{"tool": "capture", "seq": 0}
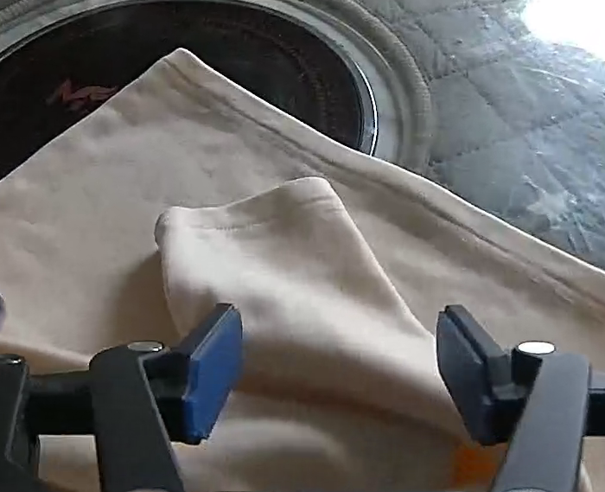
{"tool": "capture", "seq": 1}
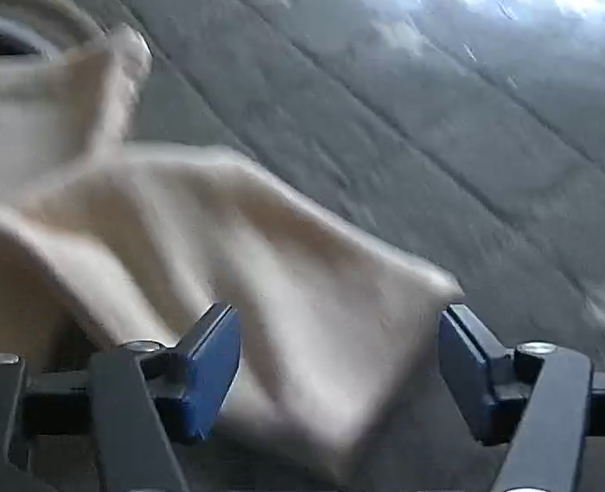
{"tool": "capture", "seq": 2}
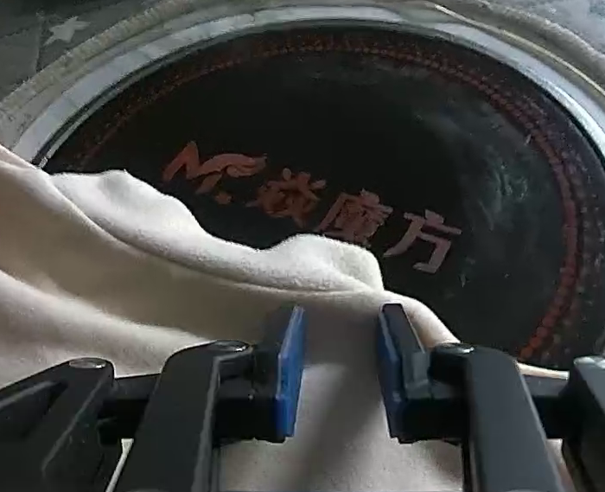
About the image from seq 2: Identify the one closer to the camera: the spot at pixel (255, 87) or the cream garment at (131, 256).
The cream garment at (131, 256), it seems.

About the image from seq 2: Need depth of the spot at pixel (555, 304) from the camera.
Approximately 193 mm.

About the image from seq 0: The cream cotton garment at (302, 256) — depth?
The depth is 241 mm.

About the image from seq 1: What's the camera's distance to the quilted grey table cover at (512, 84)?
271 mm.

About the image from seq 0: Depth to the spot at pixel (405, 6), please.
379 mm or so.

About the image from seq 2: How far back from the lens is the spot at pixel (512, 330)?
Looks like 190 mm.

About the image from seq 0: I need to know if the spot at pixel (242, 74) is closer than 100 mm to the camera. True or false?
false

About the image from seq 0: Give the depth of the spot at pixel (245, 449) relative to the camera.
About 174 mm.

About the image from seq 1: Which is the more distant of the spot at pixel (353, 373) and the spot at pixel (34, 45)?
The spot at pixel (34, 45) lies farther out.

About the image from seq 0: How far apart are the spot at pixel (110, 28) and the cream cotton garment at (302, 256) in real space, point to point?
I get 221 mm.

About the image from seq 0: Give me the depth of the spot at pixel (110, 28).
The depth is 368 mm.

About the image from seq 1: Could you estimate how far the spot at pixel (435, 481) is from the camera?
Depth: 179 mm.

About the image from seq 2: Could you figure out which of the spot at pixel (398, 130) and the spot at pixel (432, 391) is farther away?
That would be the spot at pixel (398, 130).

